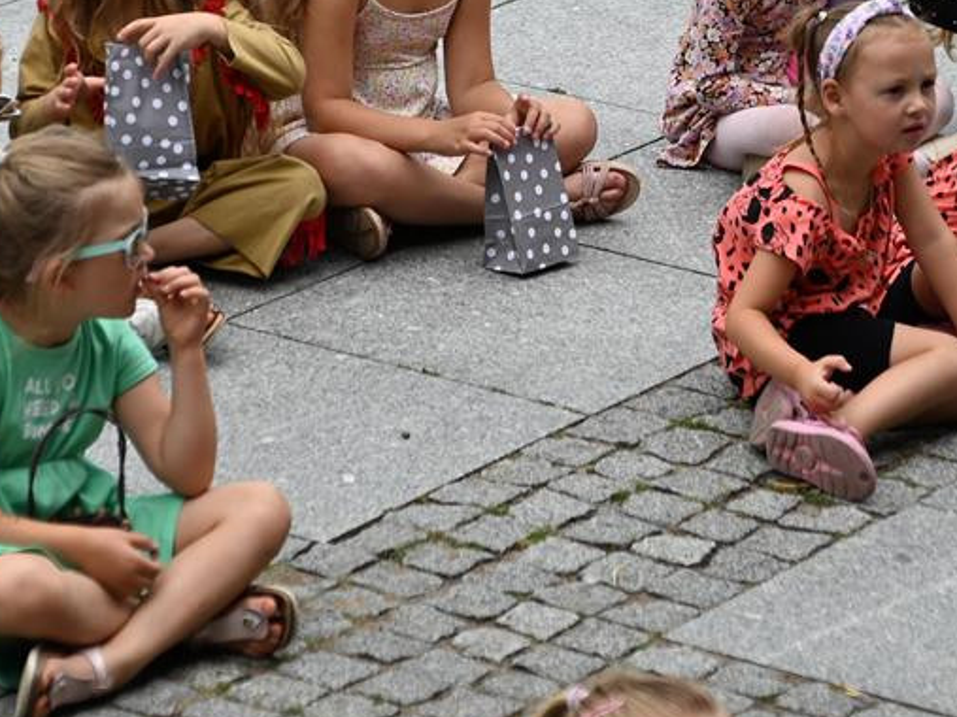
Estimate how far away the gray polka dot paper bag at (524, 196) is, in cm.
1253.1
